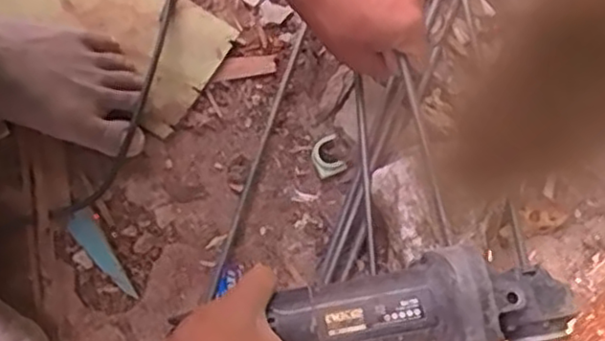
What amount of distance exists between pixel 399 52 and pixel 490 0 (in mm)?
179

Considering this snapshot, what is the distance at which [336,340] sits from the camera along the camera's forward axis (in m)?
0.42

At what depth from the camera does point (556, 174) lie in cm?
61.4

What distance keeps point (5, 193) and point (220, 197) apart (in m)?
0.19

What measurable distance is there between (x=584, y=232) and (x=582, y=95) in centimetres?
14.1

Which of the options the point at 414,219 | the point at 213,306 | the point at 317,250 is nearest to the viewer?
the point at 213,306

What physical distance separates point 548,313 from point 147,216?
34.7 cm

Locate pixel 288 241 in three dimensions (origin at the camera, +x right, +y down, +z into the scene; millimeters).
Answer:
(-12, 64, 586)

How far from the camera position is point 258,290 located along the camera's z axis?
420 mm

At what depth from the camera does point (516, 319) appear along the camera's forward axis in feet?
1.39

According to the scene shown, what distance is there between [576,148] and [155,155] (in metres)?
0.39

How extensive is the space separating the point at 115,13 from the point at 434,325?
0.42 m

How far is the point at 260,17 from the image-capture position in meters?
0.65

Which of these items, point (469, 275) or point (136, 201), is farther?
point (136, 201)

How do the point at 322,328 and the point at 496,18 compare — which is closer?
the point at 322,328

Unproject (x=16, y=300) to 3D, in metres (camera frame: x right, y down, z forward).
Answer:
(-0.243, 0.111, 0.559)

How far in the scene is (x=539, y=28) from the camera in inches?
26.50

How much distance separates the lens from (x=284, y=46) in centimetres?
64.6

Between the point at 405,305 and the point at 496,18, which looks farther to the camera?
the point at 496,18

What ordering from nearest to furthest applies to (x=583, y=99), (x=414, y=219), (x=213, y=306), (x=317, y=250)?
1. (x=213, y=306)
2. (x=414, y=219)
3. (x=317, y=250)
4. (x=583, y=99)

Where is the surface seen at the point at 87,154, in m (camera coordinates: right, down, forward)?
(-0.194, -0.014, 0.602)

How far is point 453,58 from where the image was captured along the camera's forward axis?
2.097 feet

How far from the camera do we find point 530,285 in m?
0.43
